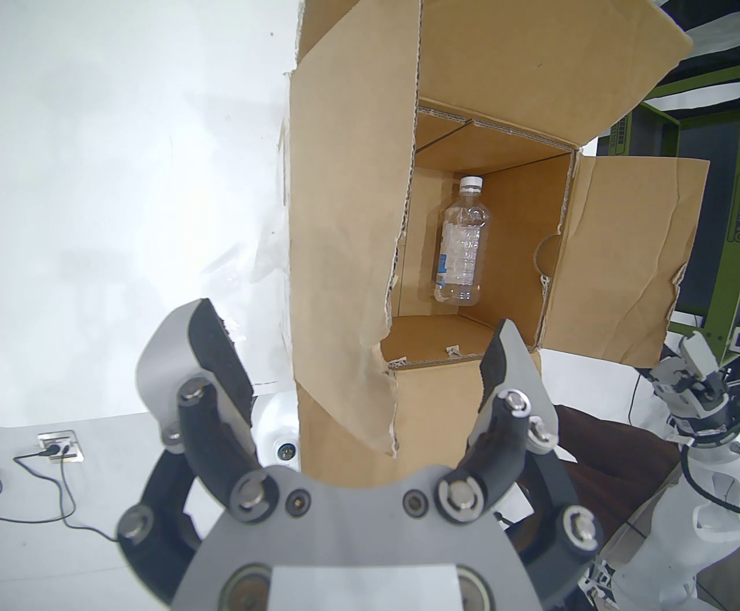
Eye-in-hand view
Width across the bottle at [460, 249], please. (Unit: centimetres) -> 7 cm.
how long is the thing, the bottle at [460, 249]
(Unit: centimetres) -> 19 cm.
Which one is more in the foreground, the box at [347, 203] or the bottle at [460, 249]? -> The box.
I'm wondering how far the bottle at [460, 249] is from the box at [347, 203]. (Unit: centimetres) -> 29 cm.
